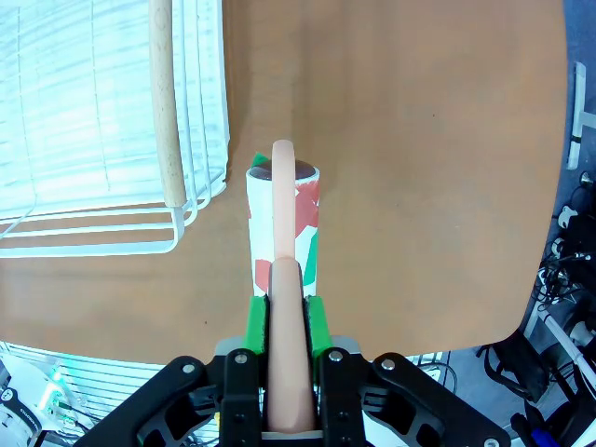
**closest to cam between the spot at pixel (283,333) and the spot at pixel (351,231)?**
the spot at pixel (283,333)

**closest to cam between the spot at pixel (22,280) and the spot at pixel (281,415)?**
the spot at pixel (281,415)

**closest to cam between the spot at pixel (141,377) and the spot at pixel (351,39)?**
the spot at pixel (351,39)

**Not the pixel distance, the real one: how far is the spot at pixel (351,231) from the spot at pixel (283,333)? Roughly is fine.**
261 mm

